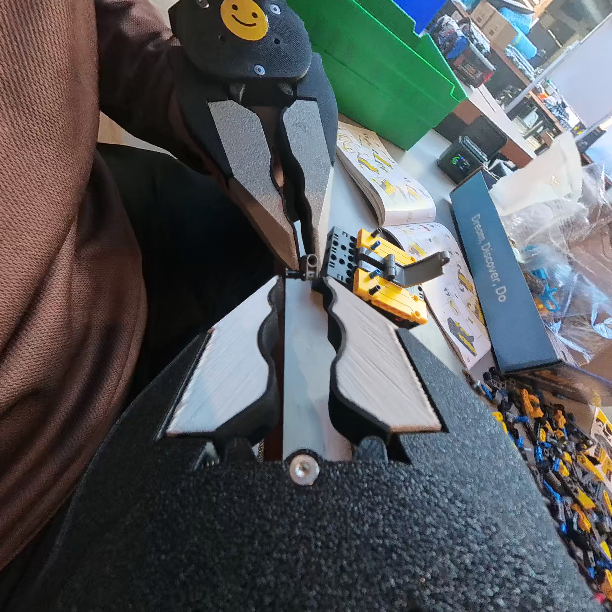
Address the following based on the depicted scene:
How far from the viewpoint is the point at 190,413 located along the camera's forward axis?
0.066 metres

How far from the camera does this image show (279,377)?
173 mm

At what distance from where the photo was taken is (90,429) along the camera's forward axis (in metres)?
0.142

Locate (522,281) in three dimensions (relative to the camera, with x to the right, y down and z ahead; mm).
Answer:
(252, -28, 299)

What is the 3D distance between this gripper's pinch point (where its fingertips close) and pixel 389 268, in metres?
0.092

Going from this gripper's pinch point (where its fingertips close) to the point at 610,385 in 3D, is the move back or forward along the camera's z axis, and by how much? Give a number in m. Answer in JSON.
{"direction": "forward", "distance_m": 0.129}

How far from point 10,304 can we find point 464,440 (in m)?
0.158

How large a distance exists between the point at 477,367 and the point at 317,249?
24.6 centimetres

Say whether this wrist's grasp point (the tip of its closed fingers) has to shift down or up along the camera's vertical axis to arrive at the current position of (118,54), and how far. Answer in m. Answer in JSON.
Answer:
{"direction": "up", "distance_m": 0.166}

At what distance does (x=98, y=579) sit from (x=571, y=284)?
44.0cm

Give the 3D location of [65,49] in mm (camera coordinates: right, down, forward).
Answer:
(-108, -115, 116)

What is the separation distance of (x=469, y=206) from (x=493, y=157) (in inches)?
8.68

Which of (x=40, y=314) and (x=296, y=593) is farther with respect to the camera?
(x=40, y=314)

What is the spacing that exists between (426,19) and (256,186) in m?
0.700

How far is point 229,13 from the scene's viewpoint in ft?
0.456

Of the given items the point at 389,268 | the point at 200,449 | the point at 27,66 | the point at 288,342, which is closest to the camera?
the point at 200,449

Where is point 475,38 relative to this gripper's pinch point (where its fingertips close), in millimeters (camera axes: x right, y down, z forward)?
(414, -640, 474)

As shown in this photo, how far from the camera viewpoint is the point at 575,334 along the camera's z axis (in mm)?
364

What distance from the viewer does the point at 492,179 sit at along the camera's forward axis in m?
0.416

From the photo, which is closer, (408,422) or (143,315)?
(408,422)

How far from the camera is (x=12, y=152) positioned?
0.320ft

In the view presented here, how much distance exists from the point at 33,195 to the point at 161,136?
0.140 metres

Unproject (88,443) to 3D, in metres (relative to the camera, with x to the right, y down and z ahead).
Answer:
(-0.122, 0.077, 0.144)

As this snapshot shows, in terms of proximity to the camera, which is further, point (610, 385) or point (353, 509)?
point (610, 385)

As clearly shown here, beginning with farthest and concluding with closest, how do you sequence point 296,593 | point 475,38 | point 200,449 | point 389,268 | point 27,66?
point 475,38
point 389,268
point 27,66
point 200,449
point 296,593

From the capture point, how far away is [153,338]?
0.782 feet

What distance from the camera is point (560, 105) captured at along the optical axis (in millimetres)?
3627
